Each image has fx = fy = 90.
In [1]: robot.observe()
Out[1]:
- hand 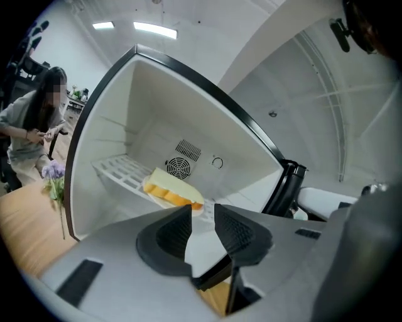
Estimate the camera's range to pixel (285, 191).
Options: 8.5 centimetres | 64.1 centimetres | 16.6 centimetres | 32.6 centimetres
16.6 centimetres
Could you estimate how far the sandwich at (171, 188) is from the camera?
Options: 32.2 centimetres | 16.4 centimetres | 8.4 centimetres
16.4 centimetres
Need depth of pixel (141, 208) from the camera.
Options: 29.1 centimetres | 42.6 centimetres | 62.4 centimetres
29.1 centimetres
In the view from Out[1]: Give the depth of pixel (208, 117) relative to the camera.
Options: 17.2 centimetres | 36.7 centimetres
17.2 centimetres
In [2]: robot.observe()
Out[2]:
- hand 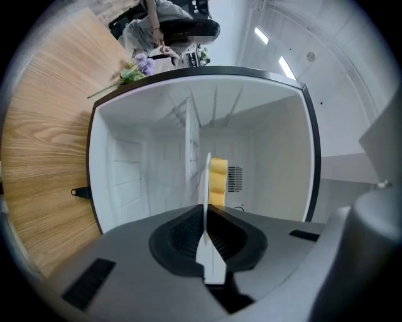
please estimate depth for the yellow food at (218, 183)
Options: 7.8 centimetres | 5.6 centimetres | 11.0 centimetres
11.0 centimetres
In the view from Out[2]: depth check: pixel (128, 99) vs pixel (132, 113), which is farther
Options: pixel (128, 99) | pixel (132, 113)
pixel (132, 113)
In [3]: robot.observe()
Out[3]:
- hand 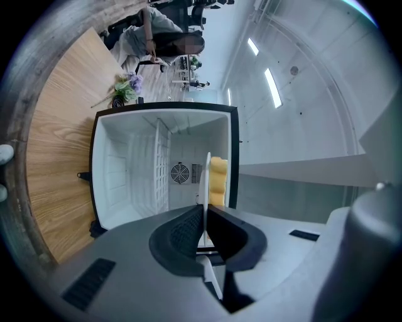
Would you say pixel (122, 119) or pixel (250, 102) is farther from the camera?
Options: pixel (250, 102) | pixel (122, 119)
pixel (250, 102)
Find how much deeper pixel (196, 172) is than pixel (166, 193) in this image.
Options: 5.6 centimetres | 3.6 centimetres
5.6 centimetres
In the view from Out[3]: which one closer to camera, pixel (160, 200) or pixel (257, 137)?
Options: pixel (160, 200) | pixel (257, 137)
pixel (160, 200)
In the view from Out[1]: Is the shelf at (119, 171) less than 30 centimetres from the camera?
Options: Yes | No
Yes
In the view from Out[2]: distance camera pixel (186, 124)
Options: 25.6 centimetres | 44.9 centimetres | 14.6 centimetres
14.6 centimetres
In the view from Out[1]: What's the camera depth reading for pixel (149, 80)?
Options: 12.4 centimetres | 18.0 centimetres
12.4 centimetres
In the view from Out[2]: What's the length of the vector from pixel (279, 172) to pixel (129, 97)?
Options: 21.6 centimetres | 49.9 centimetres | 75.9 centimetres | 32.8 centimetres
32.8 centimetres
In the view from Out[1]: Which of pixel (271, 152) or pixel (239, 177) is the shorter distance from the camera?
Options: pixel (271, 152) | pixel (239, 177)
pixel (271, 152)
